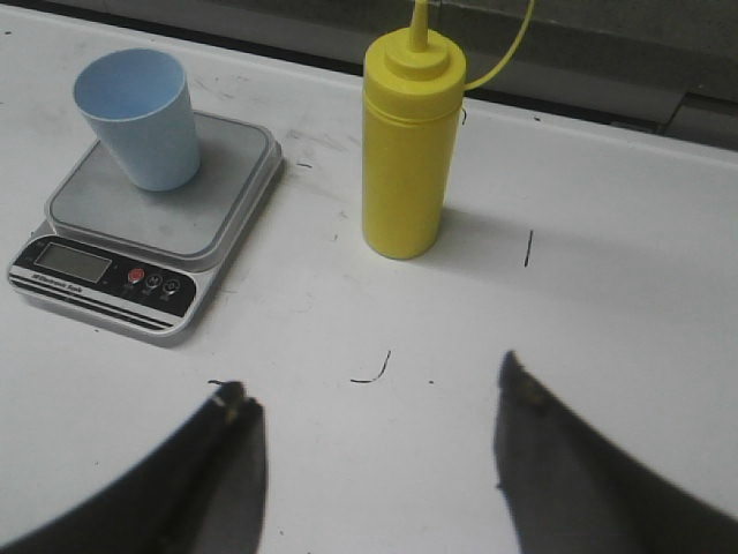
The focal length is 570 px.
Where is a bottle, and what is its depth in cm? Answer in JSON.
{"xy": [413, 66], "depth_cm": 32.0}
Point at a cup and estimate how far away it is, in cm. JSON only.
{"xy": [132, 95], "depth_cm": 41.9}
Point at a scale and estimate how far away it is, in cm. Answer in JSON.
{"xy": [123, 259], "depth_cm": 42.6}
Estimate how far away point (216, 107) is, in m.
0.55
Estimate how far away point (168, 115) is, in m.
0.38
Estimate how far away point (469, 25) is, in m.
0.50
